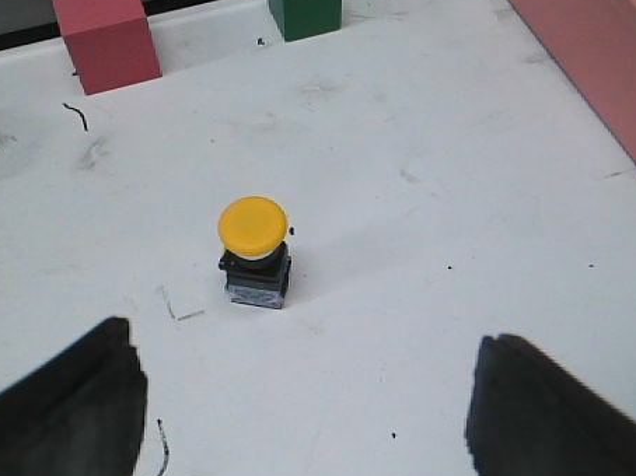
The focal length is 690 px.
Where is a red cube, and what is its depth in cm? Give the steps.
Pixel: (100, 10)
Endpoints: (65, 39), (145, 18)
Size in the image = √((145 − 65)² + (39 − 18)²) = 83 px
Physical size ≈ 5.6 cm
Depth = focal length × physical size ÷ size in the image = 690 × 5.6 ÷ 83 = 46.6 cm
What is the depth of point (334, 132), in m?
0.502
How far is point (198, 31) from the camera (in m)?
0.558
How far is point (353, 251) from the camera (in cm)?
44.5
